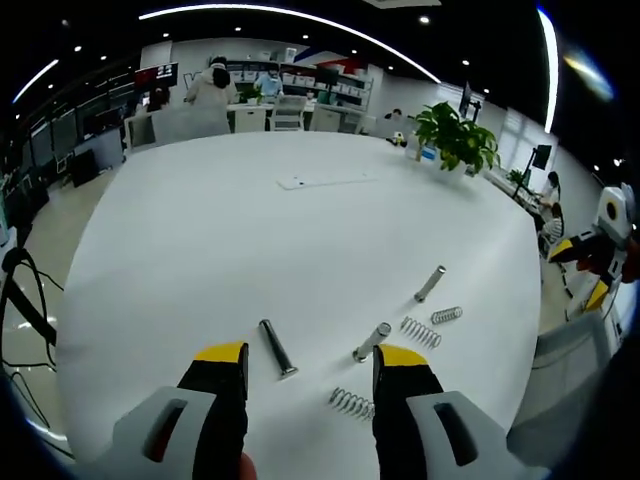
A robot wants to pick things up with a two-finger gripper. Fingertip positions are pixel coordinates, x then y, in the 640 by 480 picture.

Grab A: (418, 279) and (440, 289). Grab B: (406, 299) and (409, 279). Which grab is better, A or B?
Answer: A

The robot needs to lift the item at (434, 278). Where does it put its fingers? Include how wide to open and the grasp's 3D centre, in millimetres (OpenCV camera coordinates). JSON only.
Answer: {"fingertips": [[423, 275], [436, 295]], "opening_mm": 33, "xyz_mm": [143, 45, 235]}

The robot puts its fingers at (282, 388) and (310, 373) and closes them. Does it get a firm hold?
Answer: No

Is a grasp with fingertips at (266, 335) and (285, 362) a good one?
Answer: No

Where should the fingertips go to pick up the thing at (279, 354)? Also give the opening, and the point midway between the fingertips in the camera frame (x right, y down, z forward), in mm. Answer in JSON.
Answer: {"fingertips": [[260, 355], [291, 341]], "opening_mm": 32, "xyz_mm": [-36, 92, 178]}

